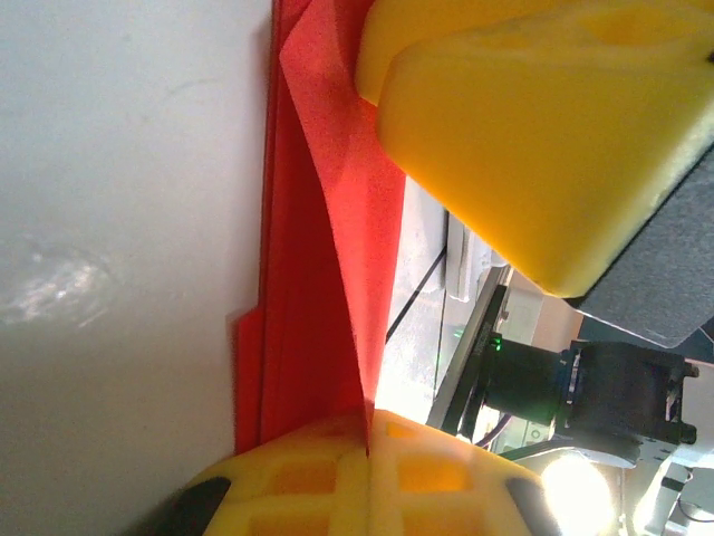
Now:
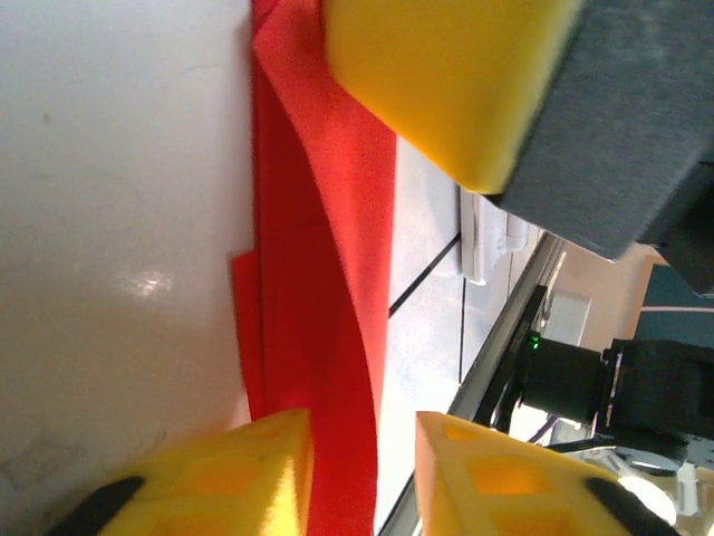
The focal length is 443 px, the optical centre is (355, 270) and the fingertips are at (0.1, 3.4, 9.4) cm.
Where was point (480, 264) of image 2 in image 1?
[466, 282]
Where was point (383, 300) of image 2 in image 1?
[382, 334]
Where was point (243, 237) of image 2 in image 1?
[248, 291]
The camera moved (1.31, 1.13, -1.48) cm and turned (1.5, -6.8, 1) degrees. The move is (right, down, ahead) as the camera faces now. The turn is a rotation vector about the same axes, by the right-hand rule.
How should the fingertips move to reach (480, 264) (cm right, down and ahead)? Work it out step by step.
Same point in image 1: (466, 282)
Lens distortion: small
Corrected for the turn = (466, 282) rotated by (-1.5, 6.8, -1) degrees = (524, 292)
Disparity in x = 524 - 480 = 44 px
Pixels from centre = 524 - 355 = 169 px
Depth = (focal length * move right - pixels from centre * move ahead) / disparity = (443 * 1.31 - 169 * (-1.48)) / 44 = (580.33 - (-250.12)) / 44 = 830.45 / 44 = 18.9 cm
Right of the camera = (x - centre x) * depth / focal length = (480 - 355) * 18.9 / 443 = 5.3 cm
Down from the camera = (y - centre y) * depth / focal length = (264 - 270) * 18.9 / 443 = -0.3 cm
Offset = (right, down, depth) - fingertips = (5.3, -0.3, 18.9) - (0.1, 3.4, 9.4) = (5.2, -3.7, 9.5) cm
Would closing now pinch that exact spot? no
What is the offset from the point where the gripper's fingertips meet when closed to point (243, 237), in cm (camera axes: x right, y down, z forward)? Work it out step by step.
Same point in image 1: (248, 291)
Lens distortion: small
Corrected for the turn = (248, 291) rotated by (-1.5, 6.8, -1) degrees = (303, 303)
Disparity in y = 303 - 237 = 66 px
Pixels from centre = 303 - 270 = 33 px
Depth = (focal length * move down - pixels from centre * move ahead) / disparity = (443 * 1.13 - 33 * (-1.48)) / 66 = (500.59 - (-48.84)) / 66 = 549.43 / 66 = 8.3 cm
Right of the camera = (x - centre x) * depth / focal length = (243 - 355) * 8.3 / 443 = -2.1 cm
Down from the camera = (y - centre y) * depth / focal length = (237 - 270) * 8.3 / 443 = -0.6 cm
Offset = (right, down, depth) - fingertips = (-2.1, -0.6, 8.3) - (0.1, 3.4, 9.4) = (-2.2, -4.0, -1.1) cm
Would closing now pinch that exact spot? no
